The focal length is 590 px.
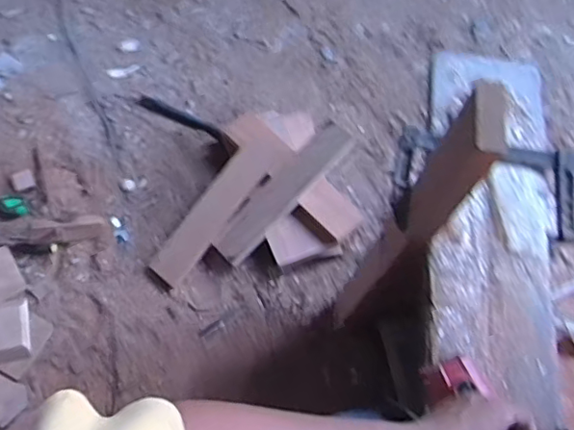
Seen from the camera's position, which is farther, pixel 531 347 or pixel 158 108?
pixel 158 108

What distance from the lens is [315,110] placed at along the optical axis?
182.8cm

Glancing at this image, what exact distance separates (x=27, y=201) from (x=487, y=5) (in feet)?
5.308

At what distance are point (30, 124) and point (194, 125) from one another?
1.598 ft

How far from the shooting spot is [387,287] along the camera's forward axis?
3.717ft

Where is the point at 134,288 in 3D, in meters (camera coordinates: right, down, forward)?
(-0.400, 0.190, 1.541)

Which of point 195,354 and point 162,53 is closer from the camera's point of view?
point 195,354

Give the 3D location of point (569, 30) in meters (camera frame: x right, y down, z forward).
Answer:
(0.950, -0.624, 1.989)

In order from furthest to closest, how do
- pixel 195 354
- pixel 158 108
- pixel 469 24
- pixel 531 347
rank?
pixel 469 24
pixel 158 108
pixel 195 354
pixel 531 347

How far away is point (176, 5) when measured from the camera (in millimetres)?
1946

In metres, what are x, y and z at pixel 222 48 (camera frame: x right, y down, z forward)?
(-0.210, -0.545, 1.894)

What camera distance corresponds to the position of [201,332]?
1.531 m

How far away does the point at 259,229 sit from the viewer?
1564mm

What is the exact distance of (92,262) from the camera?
155.5 cm

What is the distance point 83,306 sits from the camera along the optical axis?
1503mm

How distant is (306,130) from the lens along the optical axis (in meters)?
1.716

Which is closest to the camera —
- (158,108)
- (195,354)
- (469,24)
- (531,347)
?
(531,347)

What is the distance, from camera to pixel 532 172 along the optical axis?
101.7 centimetres

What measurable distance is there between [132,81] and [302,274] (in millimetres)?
805

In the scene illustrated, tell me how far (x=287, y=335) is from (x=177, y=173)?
559 millimetres

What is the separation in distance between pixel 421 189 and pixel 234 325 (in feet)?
2.501

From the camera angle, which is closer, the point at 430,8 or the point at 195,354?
the point at 195,354

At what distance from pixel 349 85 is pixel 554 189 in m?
0.964
